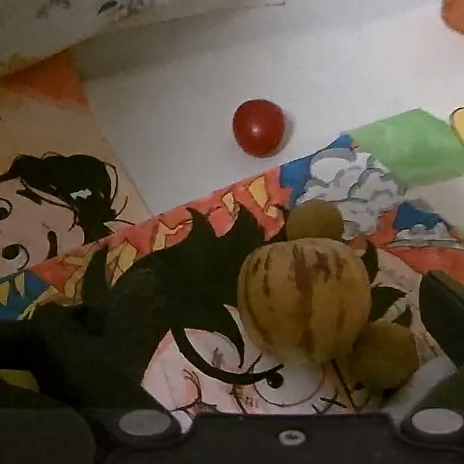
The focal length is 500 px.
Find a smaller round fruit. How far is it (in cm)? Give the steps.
Pixel: (258, 124)
Edge pixels: (259, 99), (259, 157)
Size in the image = 157 - 99 = 58 px
True size ≈ 3.2 cm
Depth = focal length * true size / size in the image = 500 * 3.2 / 58 = 27.6 cm
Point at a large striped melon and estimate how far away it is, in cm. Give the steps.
Pixel: (303, 293)
Edge pixels: (238, 301), (370, 301)
Size in the image = 370 - 238 = 132 px
True size ≈ 4.8 cm
Depth = focal length * true size / size in the image = 500 * 4.8 / 132 = 18.2 cm
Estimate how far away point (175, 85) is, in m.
0.322
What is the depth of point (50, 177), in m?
0.256
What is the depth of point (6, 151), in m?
0.264
